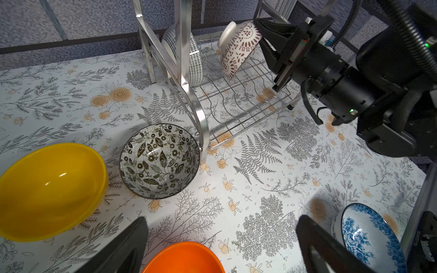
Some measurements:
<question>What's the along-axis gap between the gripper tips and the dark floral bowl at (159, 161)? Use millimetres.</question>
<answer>About 171 millimeters along the axis.</answer>
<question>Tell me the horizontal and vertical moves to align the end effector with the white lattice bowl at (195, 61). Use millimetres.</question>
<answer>Correction is 45 millimeters left and 75 millimeters up.</answer>
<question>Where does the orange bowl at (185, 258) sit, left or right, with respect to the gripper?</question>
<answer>Left for the orange bowl at (185, 258).</answer>
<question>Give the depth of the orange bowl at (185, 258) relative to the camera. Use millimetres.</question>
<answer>The depth is 209 millimeters.</answer>
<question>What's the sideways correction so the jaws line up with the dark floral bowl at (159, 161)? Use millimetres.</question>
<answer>I'd say 114 millimeters left.</answer>
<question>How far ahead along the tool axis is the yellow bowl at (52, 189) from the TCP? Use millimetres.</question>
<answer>About 103 millimeters along the axis.</answer>
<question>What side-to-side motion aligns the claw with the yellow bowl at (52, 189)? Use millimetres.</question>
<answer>244 millimeters left to line up with the yellow bowl at (52, 189).</answer>
